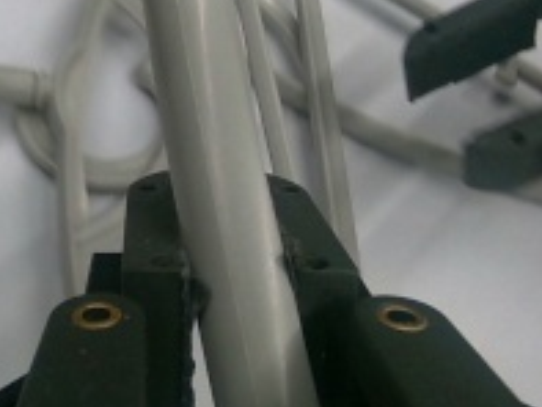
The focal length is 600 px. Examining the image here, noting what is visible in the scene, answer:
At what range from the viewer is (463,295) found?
0.235 m

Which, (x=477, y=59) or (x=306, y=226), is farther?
(x=477, y=59)

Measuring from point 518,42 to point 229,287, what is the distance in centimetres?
15.7

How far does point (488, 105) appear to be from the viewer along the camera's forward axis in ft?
0.974

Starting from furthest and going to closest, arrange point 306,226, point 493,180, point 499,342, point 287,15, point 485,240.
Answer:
1. point 287,15
2. point 485,240
3. point 499,342
4. point 493,180
5. point 306,226

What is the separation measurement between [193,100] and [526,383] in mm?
187

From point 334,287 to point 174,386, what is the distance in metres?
0.024

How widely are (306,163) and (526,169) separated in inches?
3.62

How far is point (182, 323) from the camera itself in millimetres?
77

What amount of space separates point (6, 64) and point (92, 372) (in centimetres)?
19.7

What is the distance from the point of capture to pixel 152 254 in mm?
79

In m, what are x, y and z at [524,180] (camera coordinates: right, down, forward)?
(0.066, -0.006, 0.174)

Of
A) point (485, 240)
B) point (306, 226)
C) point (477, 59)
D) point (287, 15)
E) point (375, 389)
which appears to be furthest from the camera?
point (287, 15)

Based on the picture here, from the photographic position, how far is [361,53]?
29.0 centimetres

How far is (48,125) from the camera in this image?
208 mm

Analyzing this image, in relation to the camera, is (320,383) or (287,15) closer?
(320,383)

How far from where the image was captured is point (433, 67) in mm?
193

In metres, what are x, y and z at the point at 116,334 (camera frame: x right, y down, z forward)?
(-0.018, 0.015, 0.066)

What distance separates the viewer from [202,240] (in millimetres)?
78

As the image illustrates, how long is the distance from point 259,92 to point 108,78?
0.208 ft

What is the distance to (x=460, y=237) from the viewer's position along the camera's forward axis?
24.9 cm

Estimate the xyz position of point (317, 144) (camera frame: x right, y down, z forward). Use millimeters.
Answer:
(18, -24, 249)

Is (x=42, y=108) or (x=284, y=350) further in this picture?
(x=42, y=108)
